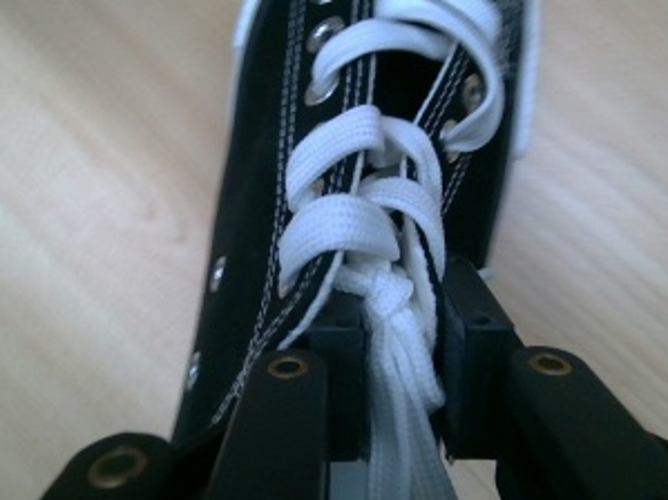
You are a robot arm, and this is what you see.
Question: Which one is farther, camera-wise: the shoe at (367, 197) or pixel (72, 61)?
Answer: pixel (72, 61)

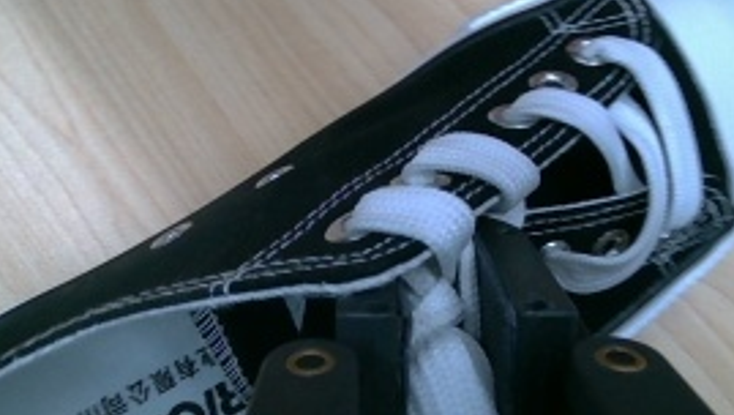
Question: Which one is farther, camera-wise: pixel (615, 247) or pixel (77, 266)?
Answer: pixel (77, 266)

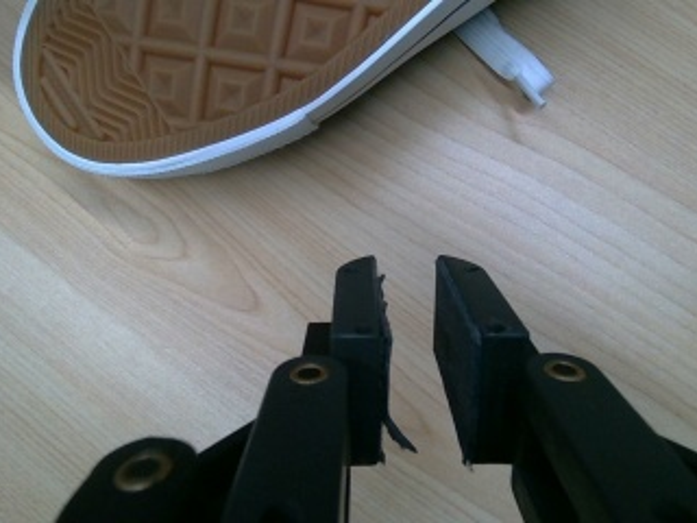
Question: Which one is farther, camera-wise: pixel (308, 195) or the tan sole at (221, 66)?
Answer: pixel (308, 195)

